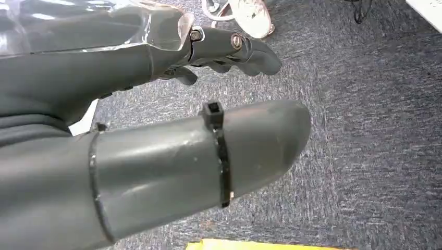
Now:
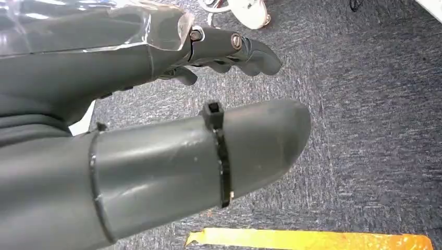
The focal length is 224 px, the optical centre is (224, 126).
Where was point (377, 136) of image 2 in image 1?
[381, 150]
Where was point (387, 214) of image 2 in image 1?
[390, 231]
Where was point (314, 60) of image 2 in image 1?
[317, 71]
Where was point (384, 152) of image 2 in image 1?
[388, 167]
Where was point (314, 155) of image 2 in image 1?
[315, 168]
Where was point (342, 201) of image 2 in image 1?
[344, 217]
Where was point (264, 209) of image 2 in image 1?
[264, 222]
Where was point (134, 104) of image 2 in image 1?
[135, 110]
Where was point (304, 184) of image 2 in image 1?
[305, 197]
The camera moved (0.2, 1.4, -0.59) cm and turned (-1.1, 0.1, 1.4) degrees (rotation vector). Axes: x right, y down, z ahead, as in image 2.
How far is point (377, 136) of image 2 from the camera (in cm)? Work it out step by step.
In image 1: (381, 150)
Lens distortion: small
With the camera's turn undone = (381, 150) rotated by (1.1, -0.1, -1.4) degrees = (381, 142)
Shift in y = 142 - 136 = 6 px, too small to triangulate
Depth ≈ 47.9 cm
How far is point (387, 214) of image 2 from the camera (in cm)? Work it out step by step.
In image 1: (390, 231)
Lens distortion: small
With the camera's turn undone = (390, 231) rotated by (1.1, -0.1, -1.4) degrees = (390, 222)
Shift in y = 222 - 214 = 8 px, too small to triangulate
Depth ≈ 43.2 cm
